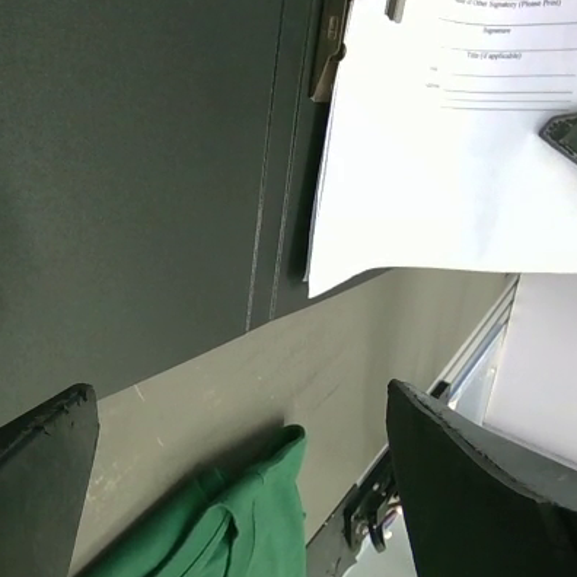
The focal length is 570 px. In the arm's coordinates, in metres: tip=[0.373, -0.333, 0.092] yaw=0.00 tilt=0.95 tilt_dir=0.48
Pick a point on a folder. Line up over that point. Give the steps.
Folder: pixel (56, 147)
Where the gripper would land: (75, 319)
Error right in the picture ≈ 0.001 m
Error up in the picture ≈ 0.056 m
Picture right, in the arm's axes = (cos(yaw), sin(yaw)) = (cos(0.00), sin(0.00)) = (1.000, 0.000)
Picture up, in the arm's axes = (-sin(yaw), cos(yaw)) = (0.000, 1.000)
Move = error right × picture right + error up × picture up = 0.001 × (1.000, 0.000) + 0.056 × (0.000, 1.000) = (0.001, 0.056) m
New position = tip + move = (0.373, -0.333) + (0.001, 0.056) = (0.374, -0.277) m
Distance to move = √(0.001² + 0.056²) = 0.056 m
Lined up to begin with (within 0.02 m)? 0.056 ≥ 0.02, so no
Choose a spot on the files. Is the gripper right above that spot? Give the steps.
Files: pixel (477, 134)
Where the gripper would land: (75, 319)
Error right in the picture ≈ 0.250 m
Error up in the picture ≈ 0.029 m
Picture right, in the arm's axes = (cos(yaw), sin(yaw)) = (cos(0.00), sin(0.00)) = (1.000, 0.000)
Picture up, in the arm's axes = (-sin(yaw), cos(yaw)) = (0.000, 1.000)
Move = error right × picture right + error up × picture up = 0.250 × (1.000, 0.000) + 0.029 × (0.000, 1.000) = (0.250, 0.029) m
New position = tip + move = (0.373, -0.333) + (0.250, 0.029) = (0.623, -0.304) m
Distance to move = √(0.250² + 0.029²) = 0.252 m
Lined up (within 0.02 m)? 0.252 ≥ 0.02, so no
